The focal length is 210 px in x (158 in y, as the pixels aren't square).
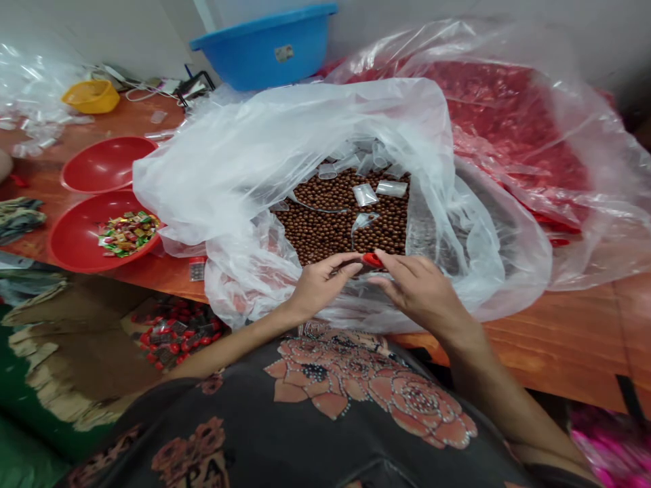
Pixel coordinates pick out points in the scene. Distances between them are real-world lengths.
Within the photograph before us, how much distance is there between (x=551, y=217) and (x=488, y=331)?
0.293 metres

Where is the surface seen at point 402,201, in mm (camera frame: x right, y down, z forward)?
(145, -110, 431)

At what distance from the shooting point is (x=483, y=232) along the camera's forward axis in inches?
13.46

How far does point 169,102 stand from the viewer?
682mm

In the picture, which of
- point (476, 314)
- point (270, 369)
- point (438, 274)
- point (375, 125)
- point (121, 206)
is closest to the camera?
point (270, 369)

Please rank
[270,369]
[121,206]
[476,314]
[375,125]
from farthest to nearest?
1. [121,206]
2. [375,125]
3. [476,314]
4. [270,369]

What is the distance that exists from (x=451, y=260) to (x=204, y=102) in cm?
73.5

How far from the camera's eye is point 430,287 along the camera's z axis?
0.256m

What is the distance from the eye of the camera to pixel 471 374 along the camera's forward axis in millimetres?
266

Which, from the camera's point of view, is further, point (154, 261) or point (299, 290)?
point (154, 261)

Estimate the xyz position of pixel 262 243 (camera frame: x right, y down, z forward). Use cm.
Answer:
(-12.3, -0.2, 39.6)

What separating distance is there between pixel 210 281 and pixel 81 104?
3.193 ft

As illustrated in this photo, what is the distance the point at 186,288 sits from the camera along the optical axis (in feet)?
1.411

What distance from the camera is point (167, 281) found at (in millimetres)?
436

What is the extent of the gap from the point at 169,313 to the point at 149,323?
86 mm

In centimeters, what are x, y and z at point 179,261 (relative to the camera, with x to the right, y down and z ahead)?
(-32.9, 5.2, 44.3)

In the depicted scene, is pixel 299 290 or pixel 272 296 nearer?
pixel 299 290

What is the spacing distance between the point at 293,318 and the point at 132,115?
3.345 ft

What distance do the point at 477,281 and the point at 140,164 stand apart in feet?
1.811

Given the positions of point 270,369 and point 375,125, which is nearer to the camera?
point 270,369

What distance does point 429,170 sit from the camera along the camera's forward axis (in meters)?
0.359

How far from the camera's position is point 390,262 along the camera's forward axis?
0.277m

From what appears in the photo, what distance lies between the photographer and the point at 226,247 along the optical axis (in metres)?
0.347
